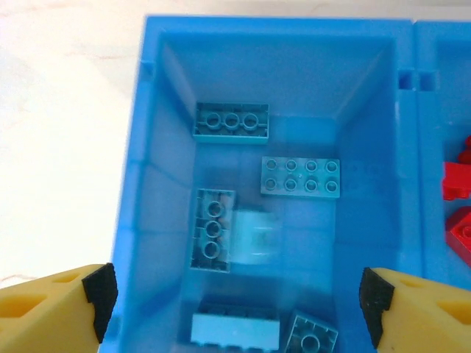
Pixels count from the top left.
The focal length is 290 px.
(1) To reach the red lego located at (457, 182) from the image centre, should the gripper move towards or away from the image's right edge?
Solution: towards
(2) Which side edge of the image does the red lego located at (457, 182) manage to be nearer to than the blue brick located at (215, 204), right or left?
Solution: right
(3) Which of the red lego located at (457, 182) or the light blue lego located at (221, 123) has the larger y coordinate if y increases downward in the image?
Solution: the red lego
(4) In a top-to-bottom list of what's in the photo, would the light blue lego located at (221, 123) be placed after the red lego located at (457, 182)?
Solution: no
